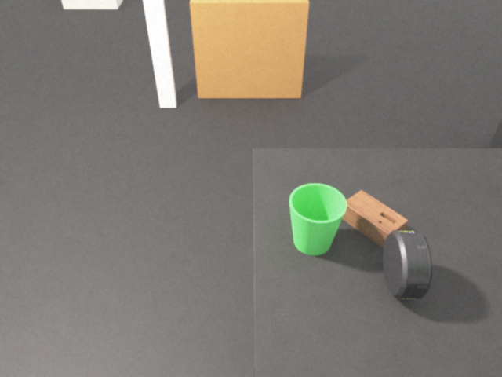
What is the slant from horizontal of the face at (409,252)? approx. 20 deg
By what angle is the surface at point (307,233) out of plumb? approx. 8 deg
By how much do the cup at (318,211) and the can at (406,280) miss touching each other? approx. 6.2 centimetres
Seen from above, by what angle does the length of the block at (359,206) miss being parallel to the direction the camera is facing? approx. 40 deg
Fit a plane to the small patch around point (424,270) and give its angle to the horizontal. approx. 49 deg
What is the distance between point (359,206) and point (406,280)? approx. 15.9 centimetres
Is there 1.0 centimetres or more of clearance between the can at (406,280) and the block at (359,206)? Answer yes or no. yes
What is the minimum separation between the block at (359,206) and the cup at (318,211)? approx. 3.7 centimetres
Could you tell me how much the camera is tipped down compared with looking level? approx. 42 deg
